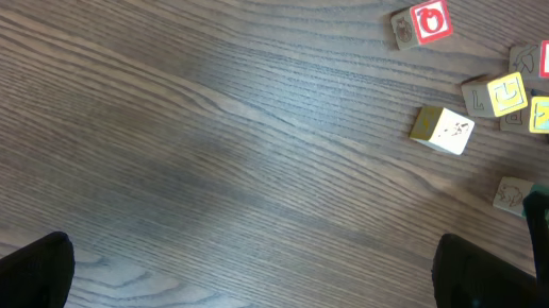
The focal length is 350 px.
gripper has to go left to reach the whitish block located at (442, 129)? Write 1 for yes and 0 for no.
0
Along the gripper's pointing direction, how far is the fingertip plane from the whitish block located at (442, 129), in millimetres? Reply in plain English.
Looking down the gripper's axis, the fingertips are behind the whitish block located at (442, 129) by 175 millimetres.
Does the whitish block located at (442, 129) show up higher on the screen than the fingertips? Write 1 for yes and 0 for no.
1.
